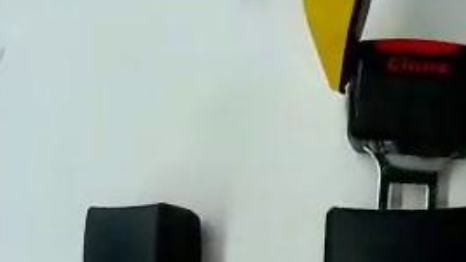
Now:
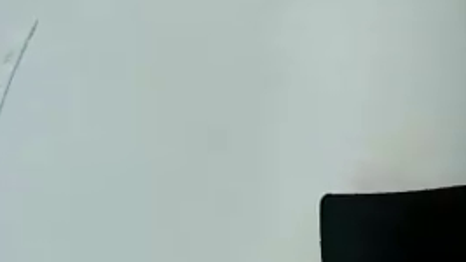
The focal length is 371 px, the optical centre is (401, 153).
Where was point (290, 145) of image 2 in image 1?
[114, 163]
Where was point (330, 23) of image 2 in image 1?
[162, 58]
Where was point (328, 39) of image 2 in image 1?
[156, 72]
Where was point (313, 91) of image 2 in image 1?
[135, 118]
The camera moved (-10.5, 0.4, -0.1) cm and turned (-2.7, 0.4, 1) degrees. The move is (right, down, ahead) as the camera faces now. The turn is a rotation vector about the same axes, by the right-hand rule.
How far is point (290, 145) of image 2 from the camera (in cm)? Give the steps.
In image 1: (114, 163)
Lens distortion: too large to triangulate
Depth ≈ 15.3 cm
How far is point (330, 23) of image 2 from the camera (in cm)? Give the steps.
In image 1: (162, 58)
Lens distortion: too large to triangulate
Depth ≈ 17.4 cm
